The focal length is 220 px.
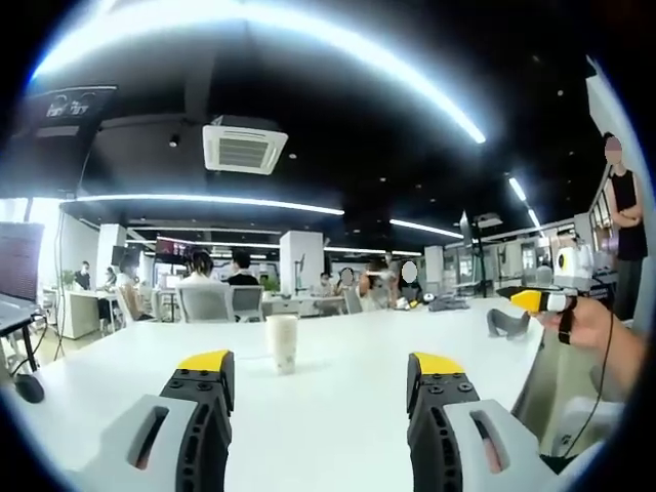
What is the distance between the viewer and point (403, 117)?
201.6cm

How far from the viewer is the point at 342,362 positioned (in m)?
0.526

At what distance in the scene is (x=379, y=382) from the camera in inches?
15.13

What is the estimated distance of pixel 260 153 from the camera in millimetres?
2288

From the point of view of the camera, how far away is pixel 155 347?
1.636ft

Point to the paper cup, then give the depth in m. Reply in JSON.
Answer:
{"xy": [282, 343], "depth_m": 0.479}

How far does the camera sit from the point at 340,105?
1.927 m

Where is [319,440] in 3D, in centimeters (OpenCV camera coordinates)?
(-0.8, 24.3, 21.1)

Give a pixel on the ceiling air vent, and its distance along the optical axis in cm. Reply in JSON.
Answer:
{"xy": [243, 146], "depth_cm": 214.0}

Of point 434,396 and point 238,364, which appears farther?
point 238,364

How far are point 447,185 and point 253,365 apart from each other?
4042 millimetres

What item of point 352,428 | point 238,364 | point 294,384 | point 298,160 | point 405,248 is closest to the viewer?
point 352,428

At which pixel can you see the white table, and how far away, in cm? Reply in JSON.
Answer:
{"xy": [339, 400], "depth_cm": 32.7}

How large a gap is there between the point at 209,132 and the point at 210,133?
19 millimetres

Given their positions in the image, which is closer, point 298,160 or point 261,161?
point 261,161

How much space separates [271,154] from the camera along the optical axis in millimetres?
2340

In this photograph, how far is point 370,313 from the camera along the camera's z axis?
1.423 meters

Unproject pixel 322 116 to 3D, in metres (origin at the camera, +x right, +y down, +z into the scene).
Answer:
(-0.038, -1.599, 2.107)

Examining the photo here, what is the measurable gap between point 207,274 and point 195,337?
0.893 meters

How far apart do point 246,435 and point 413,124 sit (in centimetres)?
288.6
